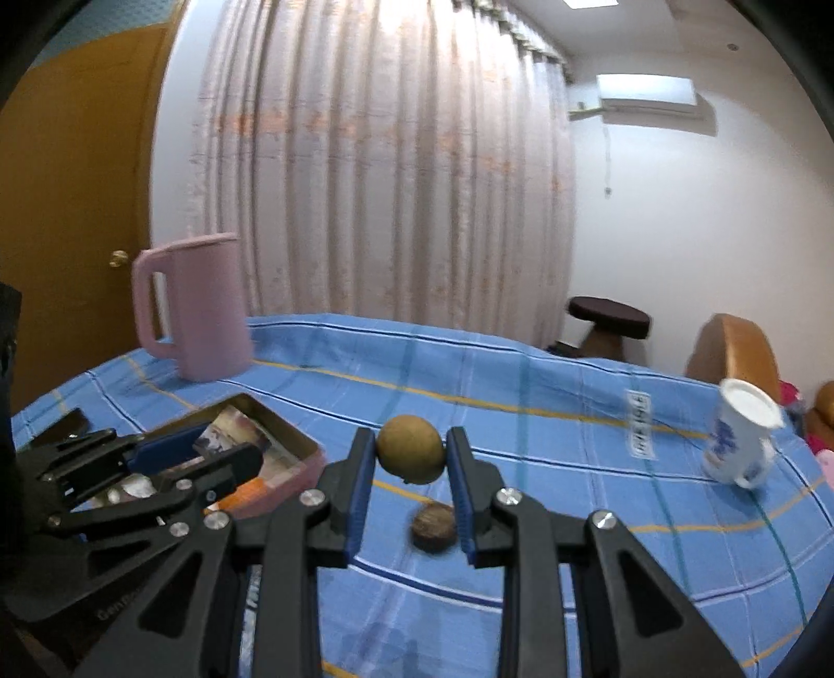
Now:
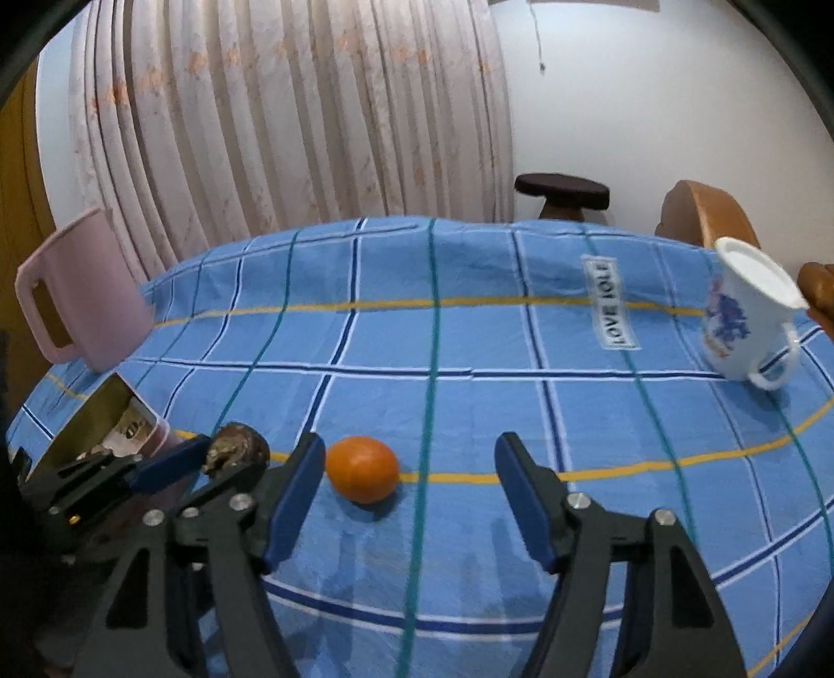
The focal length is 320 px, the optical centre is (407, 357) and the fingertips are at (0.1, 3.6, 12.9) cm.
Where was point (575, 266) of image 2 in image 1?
[620, 397]
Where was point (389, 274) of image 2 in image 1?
[492, 382]
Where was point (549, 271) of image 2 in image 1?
[601, 398]
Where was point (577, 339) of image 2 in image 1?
[614, 448]
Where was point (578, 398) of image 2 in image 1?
[611, 485]
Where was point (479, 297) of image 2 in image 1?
[551, 410]
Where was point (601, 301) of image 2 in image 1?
[634, 424]
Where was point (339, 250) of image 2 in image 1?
[452, 353]
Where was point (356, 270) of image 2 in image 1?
[466, 374]
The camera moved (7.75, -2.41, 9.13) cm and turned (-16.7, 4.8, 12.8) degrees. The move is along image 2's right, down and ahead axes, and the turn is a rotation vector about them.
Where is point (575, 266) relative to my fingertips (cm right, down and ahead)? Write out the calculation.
In image 1: (620, 397)
Lens distortion: too large to triangulate
Depth ≈ 24.2 cm
Right of the camera ≈ 14.6 cm
Down from the camera ≈ -7.8 cm
From the fingertips = (right, down, depth) − fingertips = (14.6, -7.8, 24.2) − (0.1, 3.6, 12.9) = (14.5, -11.4, 11.3) cm
Between the fingers? no
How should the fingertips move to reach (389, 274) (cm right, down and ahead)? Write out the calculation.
In image 1: (492, 382)
Lens distortion: small
Corrected for the turn = (492, 382) rotated by (16.7, -4.8, -12.8) degrees = (459, 272)
Parallax in x = 459 − 389 = 70 px
Pixels from centre = 459 − 407 = 52 px
Depth = (focal length × move right − pixels from centre × move ahead) ÷ parallax = (320 × 7.75 − 52 × 9.13) ÷ 70 = (2480 − 474.76) ÷ 70 = 2005.24 ÷ 70 = 28.6 cm
Right of the camera ≈ -1.7 cm
Down from the camera ≈ -7.6 cm
From the fingertips = (right, down, depth) − fingertips = (-1.7, -7.6, 28.6) − (0.1, 3.6, 12.9) = (-1.8, -11.2, 15.7) cm
Between the fingers? no
